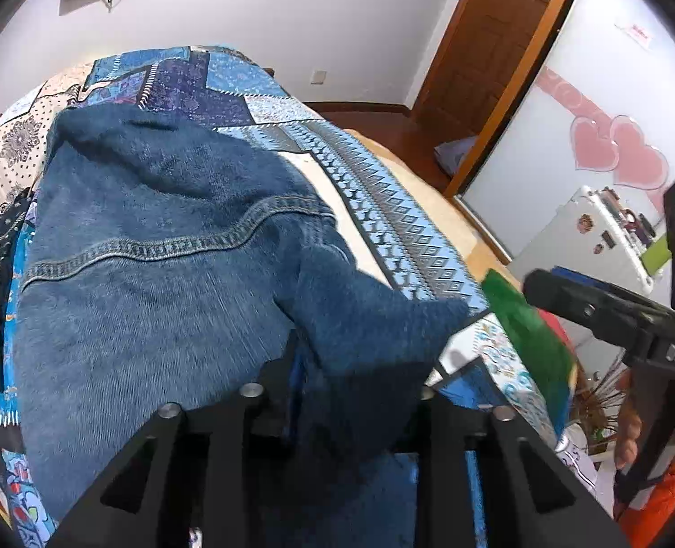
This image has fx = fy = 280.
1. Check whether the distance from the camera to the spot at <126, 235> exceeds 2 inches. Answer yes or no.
yes
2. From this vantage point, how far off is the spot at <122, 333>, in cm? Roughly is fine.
Estimated at 10 centimeters.
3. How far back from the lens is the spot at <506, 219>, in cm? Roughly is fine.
That's 104 centimeters.
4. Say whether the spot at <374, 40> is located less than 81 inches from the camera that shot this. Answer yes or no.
yes
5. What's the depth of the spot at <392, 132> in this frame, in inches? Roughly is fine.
Roughly 67 inches.
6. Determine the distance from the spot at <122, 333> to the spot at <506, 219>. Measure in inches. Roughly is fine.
Somewhere around 51 inches.
